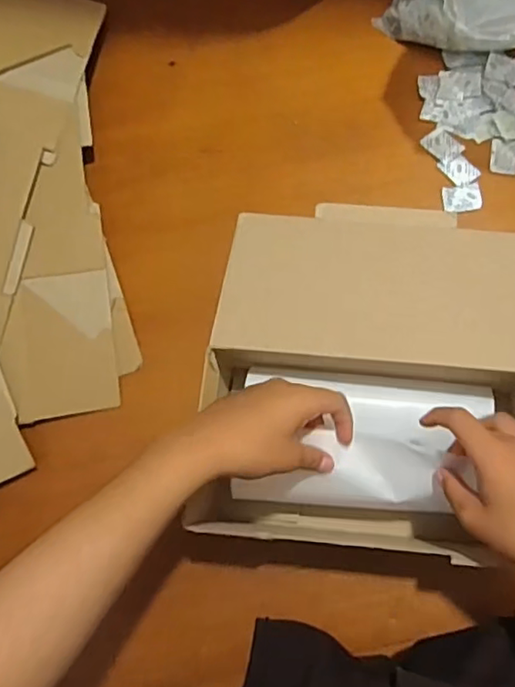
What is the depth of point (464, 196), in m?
0.602
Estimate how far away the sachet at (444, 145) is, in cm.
62.1
